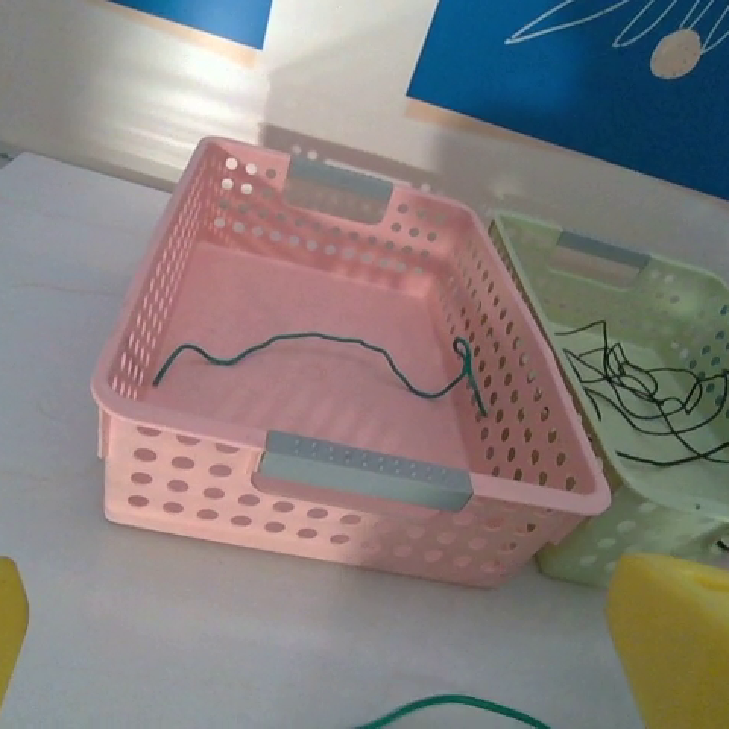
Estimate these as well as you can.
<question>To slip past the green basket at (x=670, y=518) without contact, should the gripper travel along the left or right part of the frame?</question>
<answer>Left.</answer>
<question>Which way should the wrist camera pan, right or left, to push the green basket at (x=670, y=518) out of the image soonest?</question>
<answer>Left.</answer>
